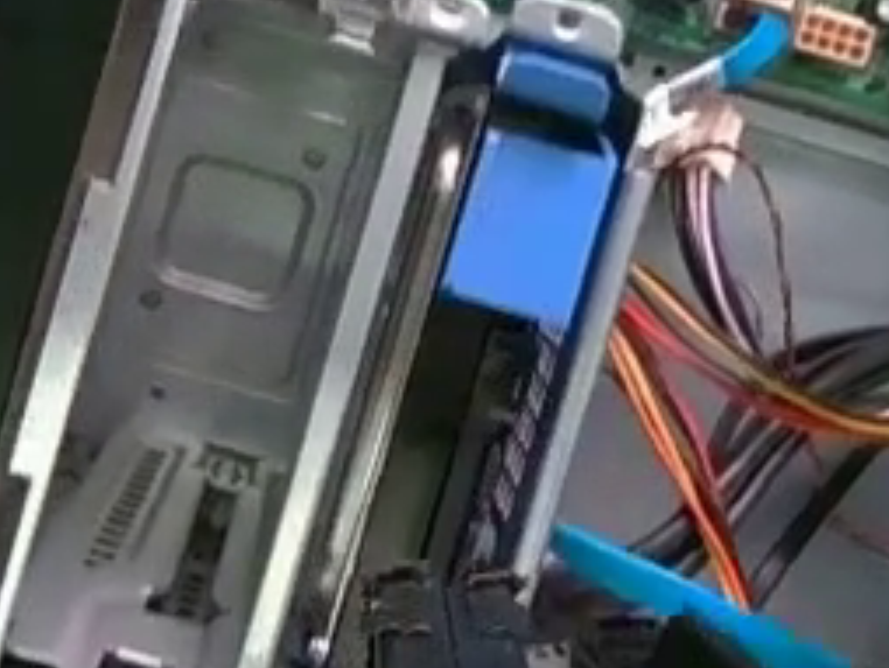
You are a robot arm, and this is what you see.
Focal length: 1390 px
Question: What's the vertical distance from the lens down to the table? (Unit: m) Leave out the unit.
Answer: 0.363

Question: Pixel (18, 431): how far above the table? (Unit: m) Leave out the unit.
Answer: 0.164

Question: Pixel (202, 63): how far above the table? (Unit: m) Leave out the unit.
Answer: 0.000

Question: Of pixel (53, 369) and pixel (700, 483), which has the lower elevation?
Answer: pixel (700, 483)

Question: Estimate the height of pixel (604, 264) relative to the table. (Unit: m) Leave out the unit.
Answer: 0.145

